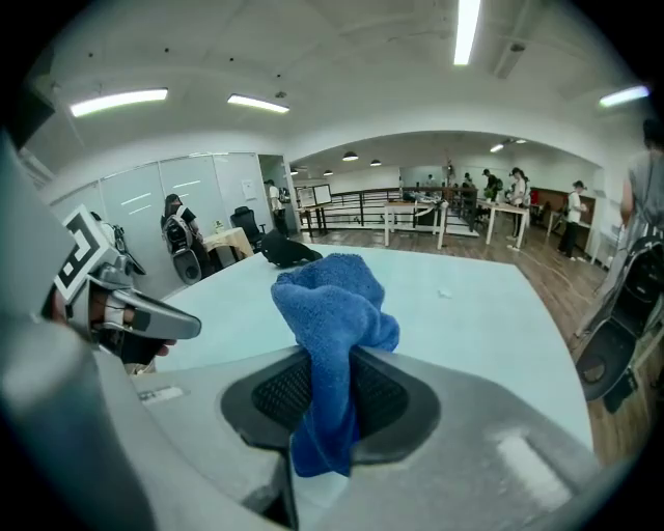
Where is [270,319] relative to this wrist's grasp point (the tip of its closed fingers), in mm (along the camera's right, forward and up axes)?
(-142, 234, -71)

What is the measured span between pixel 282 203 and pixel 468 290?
4.030 meters

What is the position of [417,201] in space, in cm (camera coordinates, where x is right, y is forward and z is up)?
(126.9, 210.8, 99.9)

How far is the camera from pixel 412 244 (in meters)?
2.619

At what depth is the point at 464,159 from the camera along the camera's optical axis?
3.367 metres

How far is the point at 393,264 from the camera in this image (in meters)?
0.508

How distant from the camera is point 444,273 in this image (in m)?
0.422

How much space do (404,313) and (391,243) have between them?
2.685 m

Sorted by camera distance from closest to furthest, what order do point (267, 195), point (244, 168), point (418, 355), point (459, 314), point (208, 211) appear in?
point (418, 355), point (459, 314), point (208, 211), point (244, 168), point (267, 195)

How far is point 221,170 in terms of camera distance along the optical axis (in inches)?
98.23

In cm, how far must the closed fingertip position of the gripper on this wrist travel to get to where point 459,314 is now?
32.6

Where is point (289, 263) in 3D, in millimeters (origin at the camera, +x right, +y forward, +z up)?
(-167, 577, 13)

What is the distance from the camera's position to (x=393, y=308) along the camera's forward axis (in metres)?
0.331

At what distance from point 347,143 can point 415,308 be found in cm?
405.9

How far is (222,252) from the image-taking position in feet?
8.638

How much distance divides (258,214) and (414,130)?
3886 mm

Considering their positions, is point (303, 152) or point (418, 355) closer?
point (418, 355)

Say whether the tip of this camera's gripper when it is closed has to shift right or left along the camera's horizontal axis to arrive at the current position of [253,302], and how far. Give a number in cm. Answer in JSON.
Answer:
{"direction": "left", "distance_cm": 22.2}

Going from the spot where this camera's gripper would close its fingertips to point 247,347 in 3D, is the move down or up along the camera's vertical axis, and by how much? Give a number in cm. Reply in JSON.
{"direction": "down", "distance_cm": 10.9}

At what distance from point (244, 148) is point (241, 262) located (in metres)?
3.681

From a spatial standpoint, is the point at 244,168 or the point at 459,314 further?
the point at 244,168

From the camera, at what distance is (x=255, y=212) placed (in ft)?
11.046

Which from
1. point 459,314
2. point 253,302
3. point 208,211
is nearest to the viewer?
point 459,314

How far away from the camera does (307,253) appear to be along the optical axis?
0.522 metres

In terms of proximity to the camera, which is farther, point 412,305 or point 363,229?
point 363,229

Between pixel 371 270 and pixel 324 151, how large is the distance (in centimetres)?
434.9

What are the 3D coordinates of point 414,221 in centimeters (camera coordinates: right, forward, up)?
(184.5, 327.7, 105.5)
